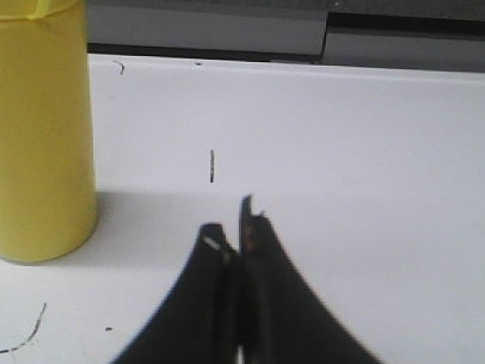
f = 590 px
the bottle z distance from camera: 10.2 inches
left or right the bottle: Left
